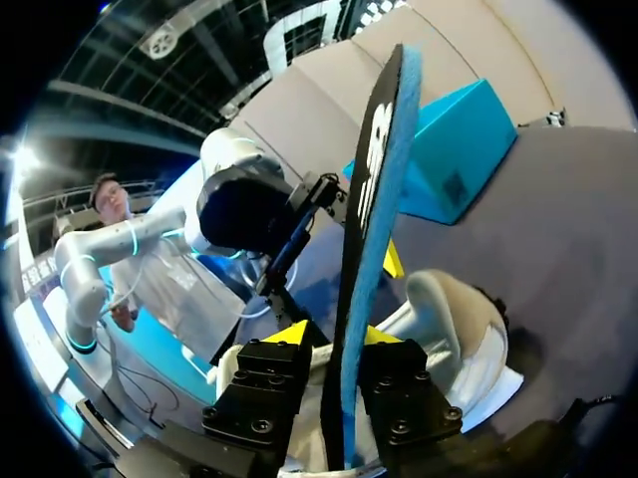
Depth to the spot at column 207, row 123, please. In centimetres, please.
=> 436.6cm
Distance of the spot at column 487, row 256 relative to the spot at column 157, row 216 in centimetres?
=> 79.0cm
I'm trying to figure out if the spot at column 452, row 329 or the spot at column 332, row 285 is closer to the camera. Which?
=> the spot at column 452, row 329
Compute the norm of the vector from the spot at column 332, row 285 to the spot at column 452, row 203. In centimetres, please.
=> 28.1cm
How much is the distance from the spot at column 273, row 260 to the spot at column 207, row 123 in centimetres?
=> 637.4cm
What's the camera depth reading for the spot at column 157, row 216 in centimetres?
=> 48.1cm
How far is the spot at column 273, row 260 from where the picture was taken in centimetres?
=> 20.2cm
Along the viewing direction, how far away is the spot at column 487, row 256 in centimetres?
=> 19.5cm
